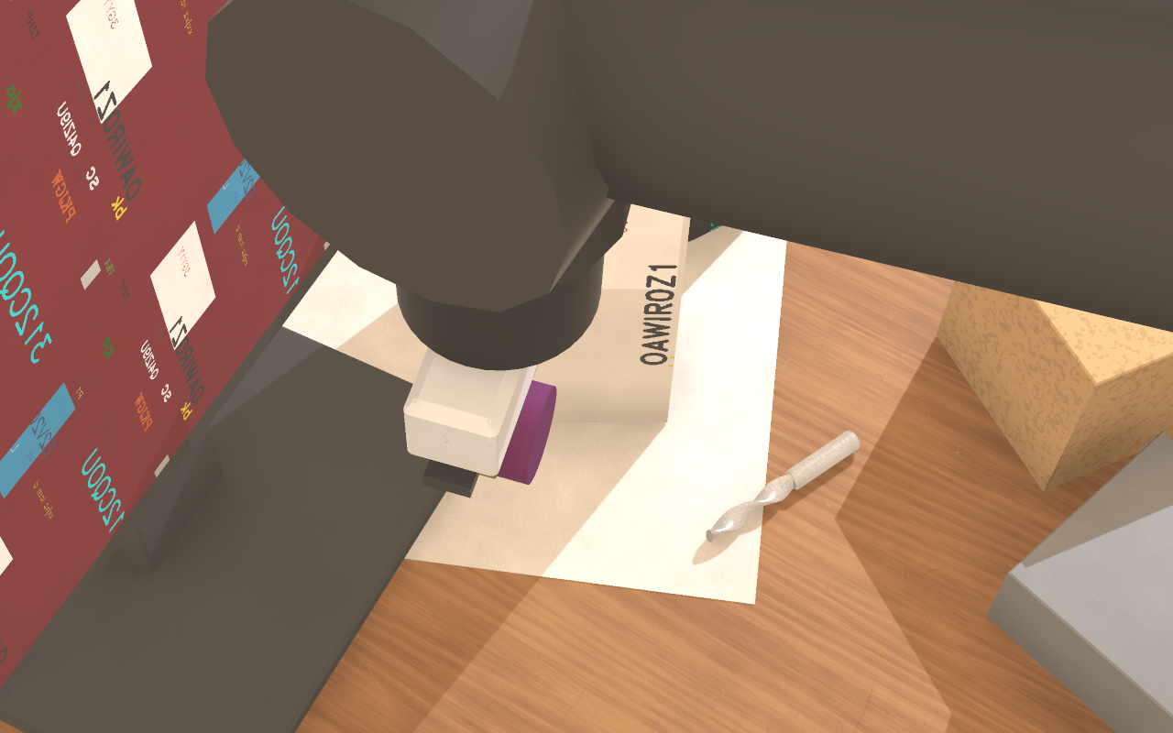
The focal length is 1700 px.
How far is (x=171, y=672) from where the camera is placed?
709 millimetres

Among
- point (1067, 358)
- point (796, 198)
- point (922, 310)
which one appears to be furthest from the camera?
point (922, 310)

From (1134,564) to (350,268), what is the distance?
392 millimetres

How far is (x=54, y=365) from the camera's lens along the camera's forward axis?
1.882 feet

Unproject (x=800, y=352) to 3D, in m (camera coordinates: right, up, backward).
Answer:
(0.103, 0.007, -0.818)

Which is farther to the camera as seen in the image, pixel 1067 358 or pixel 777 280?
pixel 777 280

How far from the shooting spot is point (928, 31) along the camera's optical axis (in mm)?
344

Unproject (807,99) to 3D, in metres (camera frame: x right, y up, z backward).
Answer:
(0.046, 0.056, -0.356)

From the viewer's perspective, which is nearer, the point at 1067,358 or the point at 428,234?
the point at 428,234

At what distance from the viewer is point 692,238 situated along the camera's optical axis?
852 millimetres

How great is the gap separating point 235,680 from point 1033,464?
0.368m

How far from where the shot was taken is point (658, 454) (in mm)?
784

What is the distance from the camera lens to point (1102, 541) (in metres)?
0.716

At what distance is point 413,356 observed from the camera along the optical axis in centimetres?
81.1

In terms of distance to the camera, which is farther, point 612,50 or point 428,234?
point 428,234

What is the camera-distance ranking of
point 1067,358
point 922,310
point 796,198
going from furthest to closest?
point 922,310 > point 1067,358 > point 796,198

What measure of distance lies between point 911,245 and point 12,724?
1.597 feet

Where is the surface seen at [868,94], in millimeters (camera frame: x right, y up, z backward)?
(58, 56, -349)

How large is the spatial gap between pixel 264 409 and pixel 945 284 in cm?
33.8

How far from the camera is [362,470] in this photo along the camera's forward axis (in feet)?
2.509

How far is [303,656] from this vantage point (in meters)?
0.714

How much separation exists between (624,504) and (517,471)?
17.7 centimetres

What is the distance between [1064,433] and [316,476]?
331 mm
